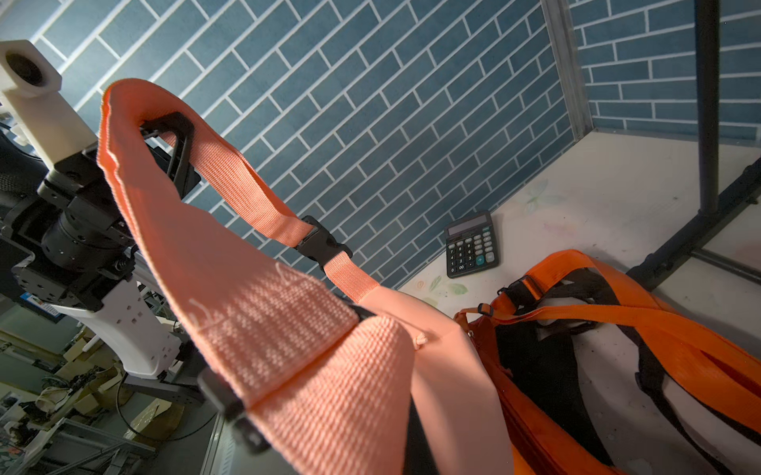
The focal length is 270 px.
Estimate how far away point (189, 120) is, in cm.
22.0
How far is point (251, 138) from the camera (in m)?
0.538
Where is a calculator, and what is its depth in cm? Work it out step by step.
Location: (471, 240)
Edges: (446, 250), (496, 238)
Span in the image = √((496 - 446)² + (250 - 238)²) = 51 px
True span ≈ 11.5 cm
Depth = focal length × true span / span in the image = 270 × 11.5 / 51 = 60.9 cm
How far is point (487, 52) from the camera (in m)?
0.582
